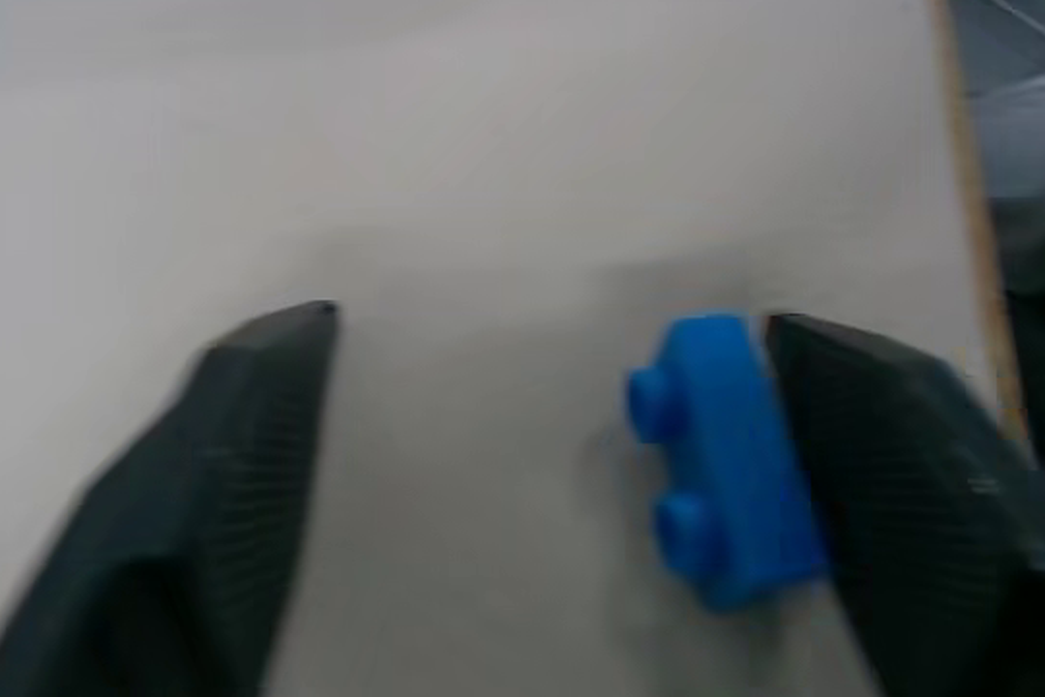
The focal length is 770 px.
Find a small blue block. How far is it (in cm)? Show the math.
Pixel: (724, 461)
Edges: (669, 476), (790, 441)
Apparent span = sqrt((790 - 669)^2 + (476 - 441)^2) = 126 px
True span ≈ 1.4 cm
Distance from the camera = focal length * true span / apparent span = 770 * 1.4 / 126 = 8.6 cm
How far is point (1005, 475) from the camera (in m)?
0.064
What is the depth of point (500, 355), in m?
0.101
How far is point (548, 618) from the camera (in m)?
0.084
